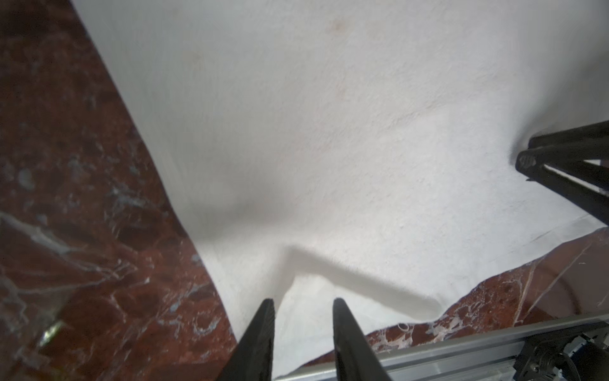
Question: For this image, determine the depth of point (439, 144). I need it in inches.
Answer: About 6 inches.

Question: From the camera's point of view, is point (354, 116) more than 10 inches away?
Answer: No.

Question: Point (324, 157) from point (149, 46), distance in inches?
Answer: About 4 inches.

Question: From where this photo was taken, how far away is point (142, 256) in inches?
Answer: About 5 inches.

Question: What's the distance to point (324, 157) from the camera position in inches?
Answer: About 5 inches.

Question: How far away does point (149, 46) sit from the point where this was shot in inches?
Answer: About 4 inches.

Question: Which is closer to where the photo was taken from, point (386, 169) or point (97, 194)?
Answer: Point (97, 194).

